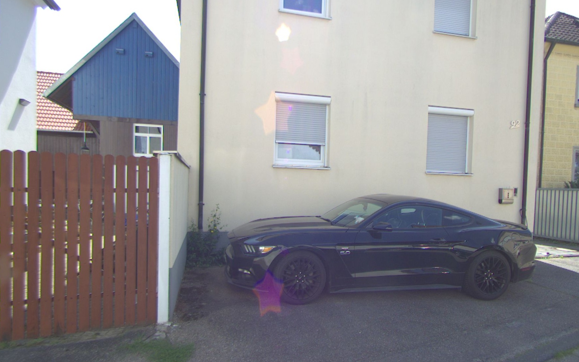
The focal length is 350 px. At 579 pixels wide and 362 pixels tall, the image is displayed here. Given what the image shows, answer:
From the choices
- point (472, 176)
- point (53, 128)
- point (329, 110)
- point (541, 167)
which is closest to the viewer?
point (329, 110)

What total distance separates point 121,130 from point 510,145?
14.5 meters

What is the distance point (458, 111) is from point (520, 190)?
2.33m

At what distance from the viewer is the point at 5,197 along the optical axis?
116 inches

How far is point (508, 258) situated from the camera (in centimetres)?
491

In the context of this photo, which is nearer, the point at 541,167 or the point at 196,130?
the point at 196,130

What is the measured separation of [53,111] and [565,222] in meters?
23.2

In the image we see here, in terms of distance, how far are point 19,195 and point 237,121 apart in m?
4.01

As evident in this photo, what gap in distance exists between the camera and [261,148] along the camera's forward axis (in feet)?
21.9

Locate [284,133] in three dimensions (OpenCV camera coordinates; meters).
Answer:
(-0.10, -0.91, 6.89)

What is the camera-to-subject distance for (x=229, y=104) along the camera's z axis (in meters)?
6.52

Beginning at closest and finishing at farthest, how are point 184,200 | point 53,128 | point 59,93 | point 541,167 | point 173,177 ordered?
1. point 173,177
2. point 184,200
3. point 541,167
4. point 59,93
5. point 53,128

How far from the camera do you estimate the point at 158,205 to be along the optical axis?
3.42 meters

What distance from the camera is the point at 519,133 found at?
8.02 m

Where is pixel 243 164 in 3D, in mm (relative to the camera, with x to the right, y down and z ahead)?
(-888, -297, 6575)

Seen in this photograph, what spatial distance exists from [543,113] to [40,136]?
76.1 feet

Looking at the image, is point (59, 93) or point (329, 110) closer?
point (329, 110)

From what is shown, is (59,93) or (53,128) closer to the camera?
(59,93)

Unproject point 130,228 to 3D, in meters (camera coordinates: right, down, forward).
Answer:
(-1.55, 0.44, 3.32)

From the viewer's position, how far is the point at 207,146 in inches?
253

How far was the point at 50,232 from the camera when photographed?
121 inches

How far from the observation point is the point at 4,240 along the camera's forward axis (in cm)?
290

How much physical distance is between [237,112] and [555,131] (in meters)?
12.4
